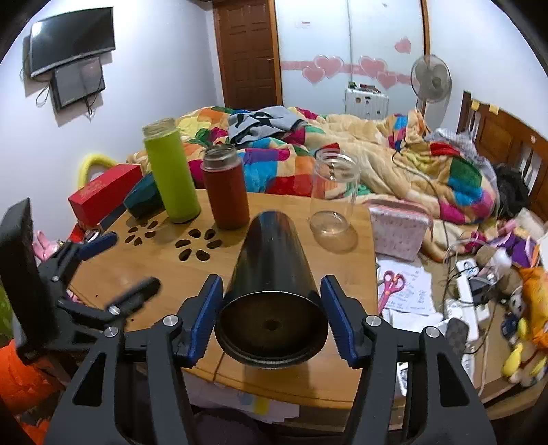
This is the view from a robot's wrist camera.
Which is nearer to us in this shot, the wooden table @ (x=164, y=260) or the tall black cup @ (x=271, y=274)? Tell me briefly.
That's the tall black cup.
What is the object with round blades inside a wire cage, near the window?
A fan
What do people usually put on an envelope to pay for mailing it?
A postage stamp
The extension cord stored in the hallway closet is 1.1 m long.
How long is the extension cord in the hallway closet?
1.1 m
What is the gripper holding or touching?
The gripper's two dark fingers are around a smooth black object with a rounded end.
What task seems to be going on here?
Handling objects on a table
